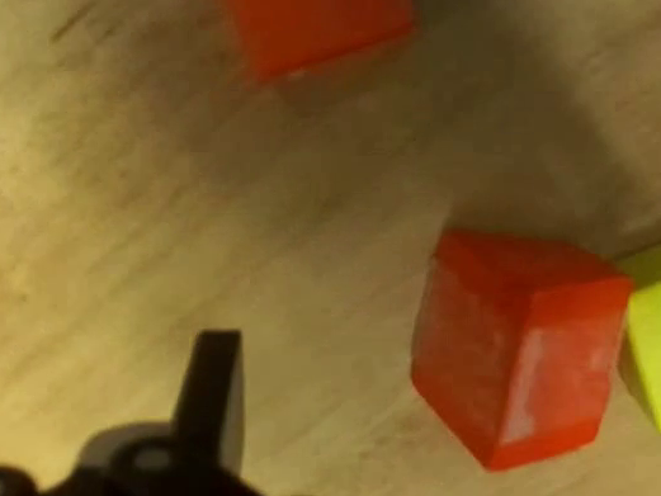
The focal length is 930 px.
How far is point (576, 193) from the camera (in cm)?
20.9
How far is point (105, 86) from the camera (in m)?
0.20
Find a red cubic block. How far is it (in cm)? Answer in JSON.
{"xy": [519, 324], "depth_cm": 17.9}
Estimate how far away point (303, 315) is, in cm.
21.6
